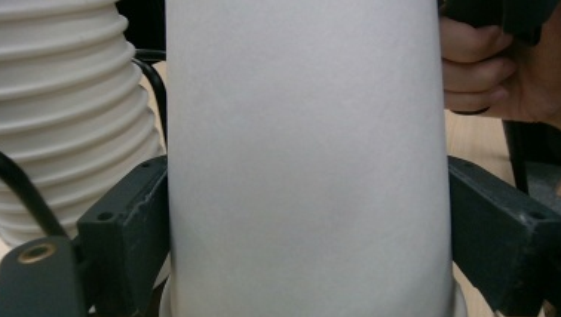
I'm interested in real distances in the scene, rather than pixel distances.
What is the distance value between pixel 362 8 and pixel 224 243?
51 millimetres

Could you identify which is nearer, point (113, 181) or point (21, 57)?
point (21, 57)

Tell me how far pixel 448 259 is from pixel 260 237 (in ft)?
0.138

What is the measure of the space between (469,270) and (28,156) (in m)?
0.149

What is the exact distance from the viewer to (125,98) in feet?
0.470

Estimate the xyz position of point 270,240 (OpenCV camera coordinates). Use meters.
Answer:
(-0.002, 0.015, 0.060)

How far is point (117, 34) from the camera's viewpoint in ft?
0.444

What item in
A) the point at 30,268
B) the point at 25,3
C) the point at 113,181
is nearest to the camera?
the point at 30,268

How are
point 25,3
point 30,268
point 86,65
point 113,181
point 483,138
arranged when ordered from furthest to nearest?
point 483,138
point 113,181
point 86,65
point 25,3
point 30,268

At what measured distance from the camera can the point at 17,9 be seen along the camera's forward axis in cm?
10.0

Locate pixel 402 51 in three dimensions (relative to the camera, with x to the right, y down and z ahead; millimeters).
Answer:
(23, -20, 61)

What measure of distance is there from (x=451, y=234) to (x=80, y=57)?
137 mm

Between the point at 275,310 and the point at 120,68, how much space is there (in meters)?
0.125

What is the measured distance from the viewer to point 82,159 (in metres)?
0.133

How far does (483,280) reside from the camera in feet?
0.219

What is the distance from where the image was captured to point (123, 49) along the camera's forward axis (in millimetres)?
143

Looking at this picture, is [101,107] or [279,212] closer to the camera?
[279,212]

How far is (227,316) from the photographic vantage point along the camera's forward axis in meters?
0.067

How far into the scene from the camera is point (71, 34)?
115 mm

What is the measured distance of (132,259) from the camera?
0.065m

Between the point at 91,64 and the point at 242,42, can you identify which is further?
the point at 91,64

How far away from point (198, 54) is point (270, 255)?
0.042 m

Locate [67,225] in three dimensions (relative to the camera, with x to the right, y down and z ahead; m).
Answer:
(-0.095, 0.030, 0.141)
